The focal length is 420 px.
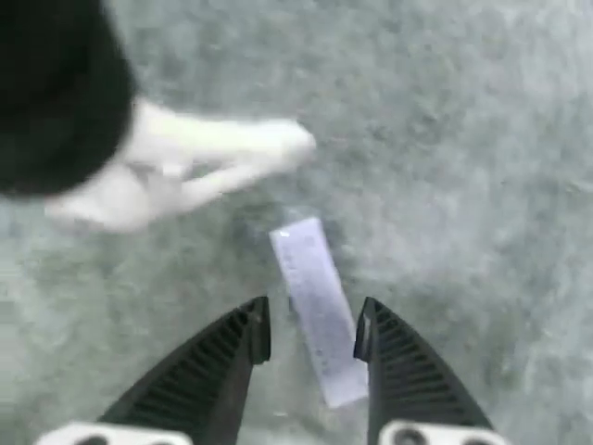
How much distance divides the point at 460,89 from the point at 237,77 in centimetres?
7.8

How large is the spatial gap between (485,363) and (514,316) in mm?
20

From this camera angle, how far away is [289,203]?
0.476 feet

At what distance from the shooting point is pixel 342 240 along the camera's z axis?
0.481ft

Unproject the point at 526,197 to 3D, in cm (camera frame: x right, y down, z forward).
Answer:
(7.9, -0.9, 14.9)

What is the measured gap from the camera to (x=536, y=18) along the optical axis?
0.486 ft

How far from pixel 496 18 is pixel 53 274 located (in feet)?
0.584

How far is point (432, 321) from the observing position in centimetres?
14.9

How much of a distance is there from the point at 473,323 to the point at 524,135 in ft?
0.226

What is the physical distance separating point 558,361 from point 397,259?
2.72 inches

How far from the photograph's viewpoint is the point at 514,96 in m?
0.148

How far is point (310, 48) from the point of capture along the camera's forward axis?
144 millimetres

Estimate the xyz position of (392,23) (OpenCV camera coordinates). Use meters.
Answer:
(0.030, -0.069, 0.145)

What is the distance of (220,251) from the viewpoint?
145 mm

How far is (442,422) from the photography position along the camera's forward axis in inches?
3.12

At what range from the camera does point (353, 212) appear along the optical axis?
0.146m

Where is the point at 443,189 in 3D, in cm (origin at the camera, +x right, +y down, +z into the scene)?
(4.9, -1.2, 14.7)

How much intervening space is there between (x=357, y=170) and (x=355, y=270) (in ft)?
0.115
